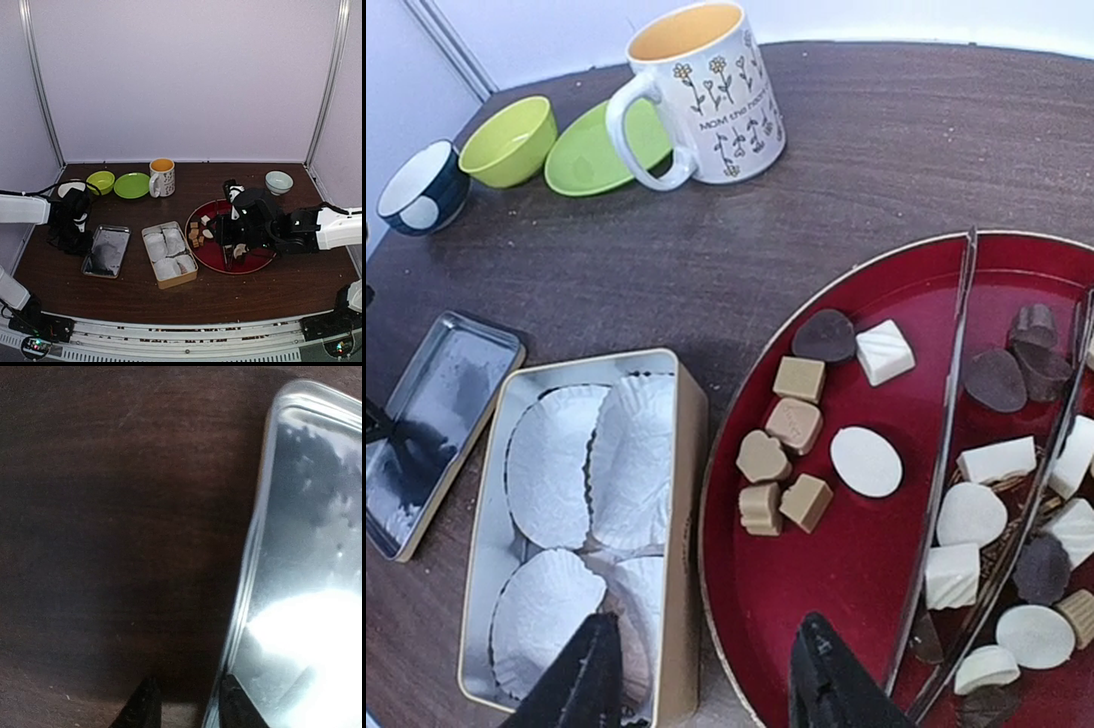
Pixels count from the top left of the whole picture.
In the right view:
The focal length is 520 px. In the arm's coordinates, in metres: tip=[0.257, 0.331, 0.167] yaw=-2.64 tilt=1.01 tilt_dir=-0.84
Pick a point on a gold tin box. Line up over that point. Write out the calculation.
Gold tin box: at (690, 502)
Spot straight below the gripper: (818, 635)
Gap right in the picture ≈ -0.053 m
Gap up in the picture ≈ 0.069 m
Picture right, in the arm's axes = (cos(yaw), sin(yaw)) = (cos(-2.64), sin(-2.64)) = (-0.877, -0.481)
Picture up, in the arm's axes = (-sin(yaw), cos(yaw)) = (0.481, -0.877)
Move = gap right * picture right + gap up * picture up = -0.053 * (-0.877, -0.481) + 0.069 * (0.481, -0.877) = (0.080, -0.035) m
New position = tip + move = (0.257, 0.331) + (0.080, -0.035) = (0.337, 0.296) m
Length of the move = sqrt(0.080^2 + (-0.035)^2) = 0.087 m
Lined up to begin with (within 0.02 m)? 0.087 >= 0.02, so no
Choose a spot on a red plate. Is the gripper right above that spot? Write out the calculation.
Red plate: at (870, 593)
Spot straight below the gripper: (818, 635)
Gap right in the picture ≈ 0.026 m
Gap up in the picture ≈ 0.018 m
Picture right, in the arm's axes = (cos(yaw), sin(yaw)) = (cos(-2.64), sin(-2.64)) = (-0.877, -0.481)
Picture up, in the arm's axes = (-sin(yaw), cos(yaw)) = (0.481, -0.877)
Move = gap right * picture right + gap up * picture up = 0.026 * (-0.877, -0.481) + 0.018 * (0.481, -0.877) = (-0.014, -0.028) m
New position = tip + move = (0.257, 0.331) + (-0.014, -0.028) = (0.243, 0.303) m
Length of the move = sqrt((-0.014)^2 + (-0.028)^2) = 0.031 m
Lined up (within 0.02 m)? 0.031 >= 0.02, so no
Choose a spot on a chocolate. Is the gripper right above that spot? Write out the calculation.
Chocolate: at (794, 427)
Spot straight below the gripper: (818, 635)
Gap right in the picture ≈ -0.001 m
Gap up in the picture ≈ 0.104 m
Picture right, in the arm's axes = (cos(yaw), sin(yaw)) = (cos(-2.64), sin(-2.64)) = (-0.877, -0.481)
Picture up, in the arm's axes = (-sin(yaw), cos(yaw)) = (0.481, -0.877)
Move = gap right * picture right + gap up * picture up = -0.001 * (-0.877, -0.481) + 0.104 * (0.481, -0.877) = (0.051, -0.091) m
New position = tip + move = (0.257, 0.331) + (0.051, -0.091) = (0.308, 0.240) m
Length of the move = sqrt(0.051^2 + (-0.091)^2) = 0.104 m
Lined up (within 0.02 m)? 0.104 >= 0.02, so no
